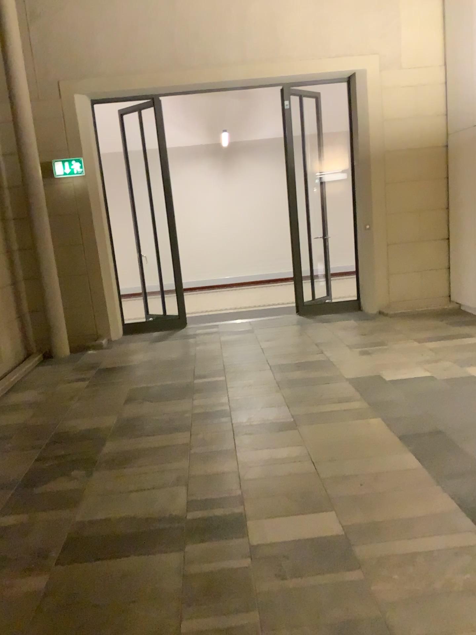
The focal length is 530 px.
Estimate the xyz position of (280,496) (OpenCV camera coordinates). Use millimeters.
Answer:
(234, 1003, 2848)

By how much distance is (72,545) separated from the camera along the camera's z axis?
2.56m

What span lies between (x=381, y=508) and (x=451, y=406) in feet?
4.76

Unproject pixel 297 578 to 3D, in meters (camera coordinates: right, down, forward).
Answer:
(0.25, 1.11, 2.19)

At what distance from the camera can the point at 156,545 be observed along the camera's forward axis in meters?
2.50

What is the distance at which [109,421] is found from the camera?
4.10 m

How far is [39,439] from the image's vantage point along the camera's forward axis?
3908 mm

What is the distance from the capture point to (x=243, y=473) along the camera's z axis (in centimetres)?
313

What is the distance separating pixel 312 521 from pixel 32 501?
1.60 metres

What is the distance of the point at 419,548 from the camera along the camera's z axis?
2311 millimetres

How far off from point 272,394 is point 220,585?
2288 mm

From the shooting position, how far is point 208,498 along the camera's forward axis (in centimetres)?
289

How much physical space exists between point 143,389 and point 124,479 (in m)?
1.62

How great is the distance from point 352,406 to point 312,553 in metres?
1.78

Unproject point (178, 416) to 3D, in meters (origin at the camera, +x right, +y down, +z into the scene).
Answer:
(-0.45, 0.82, 4.09)

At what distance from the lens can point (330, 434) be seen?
3.57 meters

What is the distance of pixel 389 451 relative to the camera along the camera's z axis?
10.6 ft
